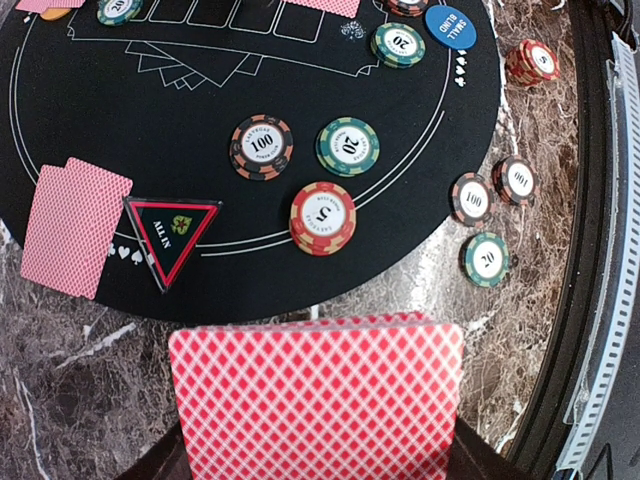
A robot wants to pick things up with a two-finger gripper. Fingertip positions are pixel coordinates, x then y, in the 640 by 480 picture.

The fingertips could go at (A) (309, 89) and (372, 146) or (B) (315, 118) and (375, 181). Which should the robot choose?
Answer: B

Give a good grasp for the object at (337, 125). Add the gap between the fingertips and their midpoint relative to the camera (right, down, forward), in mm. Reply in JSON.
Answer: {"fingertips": [[306, 123], [385, 173]], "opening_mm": 63, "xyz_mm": [24, -63, 224]}

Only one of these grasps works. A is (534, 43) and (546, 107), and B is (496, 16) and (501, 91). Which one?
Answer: A

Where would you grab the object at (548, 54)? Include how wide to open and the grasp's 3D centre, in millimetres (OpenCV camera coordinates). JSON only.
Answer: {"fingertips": [[506, 39], [549, 97]], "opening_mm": 66, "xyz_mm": [196, -157, 239]}

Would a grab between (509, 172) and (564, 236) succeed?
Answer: No

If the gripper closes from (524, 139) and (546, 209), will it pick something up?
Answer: No

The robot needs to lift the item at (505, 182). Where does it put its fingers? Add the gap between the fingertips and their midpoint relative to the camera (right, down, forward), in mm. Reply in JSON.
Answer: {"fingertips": [[502, 145], [525, 217]], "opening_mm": 60, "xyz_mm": [161, -47, 236]}

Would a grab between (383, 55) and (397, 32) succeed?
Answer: No

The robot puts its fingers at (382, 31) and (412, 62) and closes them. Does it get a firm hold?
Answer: No

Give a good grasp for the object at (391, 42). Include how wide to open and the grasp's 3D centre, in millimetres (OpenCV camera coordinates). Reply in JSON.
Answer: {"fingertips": [[360, 28], [430, 68]], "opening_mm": 63, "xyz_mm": [66, -150, 231]}

